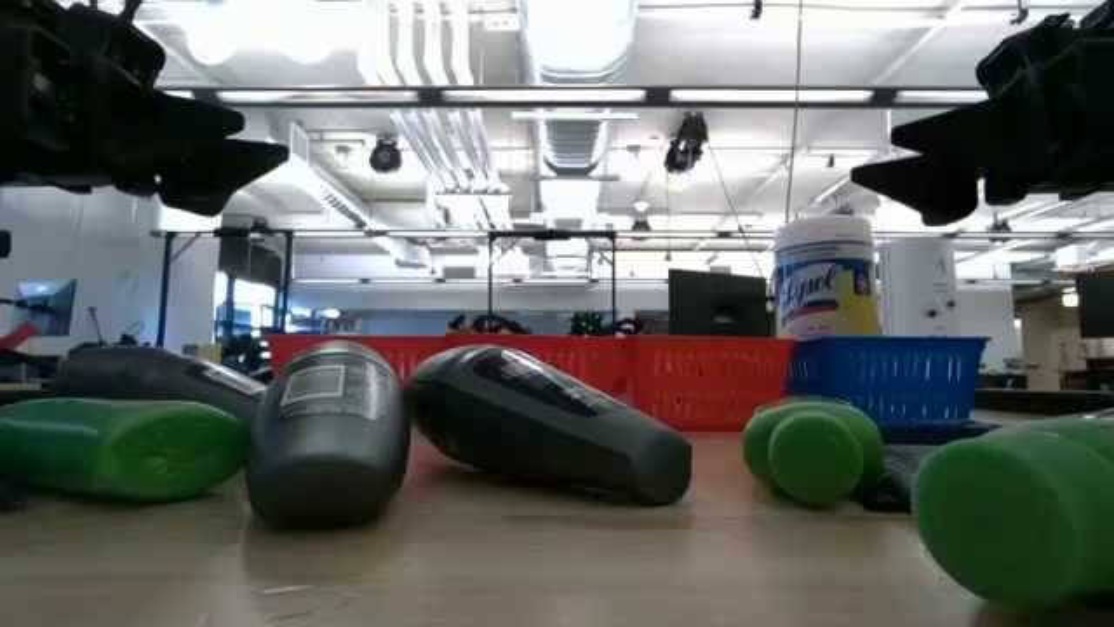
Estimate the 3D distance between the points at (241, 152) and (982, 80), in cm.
54.8
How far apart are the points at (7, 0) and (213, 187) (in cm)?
16.3
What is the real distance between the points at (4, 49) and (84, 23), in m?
0.09
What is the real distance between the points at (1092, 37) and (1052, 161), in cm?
9.9
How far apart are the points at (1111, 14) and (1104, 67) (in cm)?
14.0
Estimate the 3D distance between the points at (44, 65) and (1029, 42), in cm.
60.5
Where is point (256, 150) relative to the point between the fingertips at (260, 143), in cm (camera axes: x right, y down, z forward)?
-1.8, -0.4, 3.0
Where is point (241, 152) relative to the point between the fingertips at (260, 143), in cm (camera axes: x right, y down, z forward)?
-3.1, -0.3, 3.2
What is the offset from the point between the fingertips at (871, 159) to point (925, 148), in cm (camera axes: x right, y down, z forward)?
0.8, 0.6, -4.7
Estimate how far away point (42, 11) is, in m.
0.39
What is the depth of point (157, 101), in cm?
33.6
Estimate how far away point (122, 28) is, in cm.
37.1
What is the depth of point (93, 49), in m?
0.36
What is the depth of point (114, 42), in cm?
36.8
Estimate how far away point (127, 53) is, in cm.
38.0
